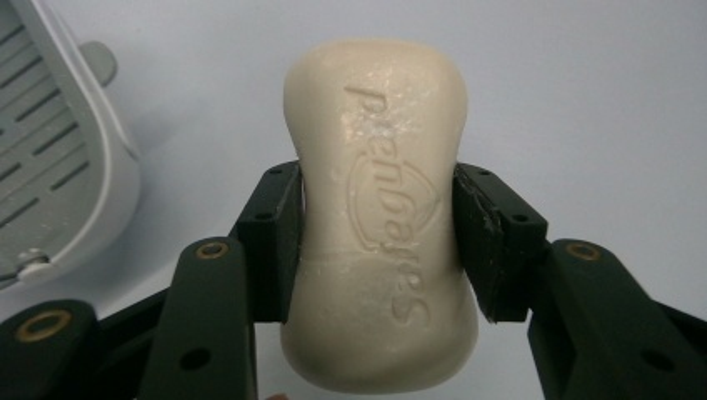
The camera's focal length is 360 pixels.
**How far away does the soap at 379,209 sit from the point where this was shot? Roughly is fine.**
8 cm.

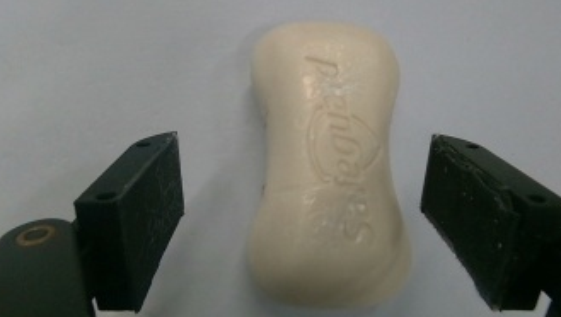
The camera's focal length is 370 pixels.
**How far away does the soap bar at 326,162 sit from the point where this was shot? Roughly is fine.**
11 cm.

